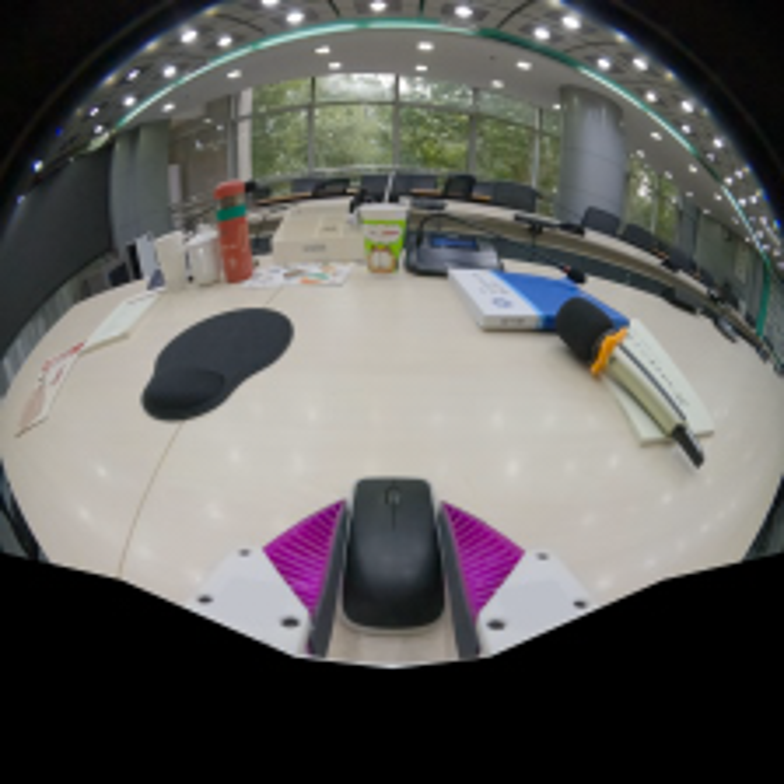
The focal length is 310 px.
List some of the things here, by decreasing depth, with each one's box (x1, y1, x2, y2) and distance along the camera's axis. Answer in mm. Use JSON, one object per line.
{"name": "black office chair", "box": [290, 178, 322, 196], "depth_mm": 3469}
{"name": "black office chair", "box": [494, 182, 539, 214], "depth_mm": 2482}
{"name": "black office chair", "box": [581, 206, 620, 238], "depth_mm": 2357}
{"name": "black office chair", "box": [441, 175, 476, 200], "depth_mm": 2353}
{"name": "black office chair", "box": [312, 178, 350, 200], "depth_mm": 2338}
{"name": "white paper", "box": [242, 262, 354, 287], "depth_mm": 560}
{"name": "white cup", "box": [186, 231, 220, 287], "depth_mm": 495}
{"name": "white cup", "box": [154, 231, 186, 294], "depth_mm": 482}
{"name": "green and white cup", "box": [360, 203, 406, 273], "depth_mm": 471}
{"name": "red bottle", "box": [214, 178, 252, 284], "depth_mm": 441}
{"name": "blue and white box", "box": [448, 270, 630, 332], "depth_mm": 417}
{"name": "black mouse pad", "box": [144, 308, 294, 420], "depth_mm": 326}
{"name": "black and white microphone", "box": [556, 298, 704, 466], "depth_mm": 310}

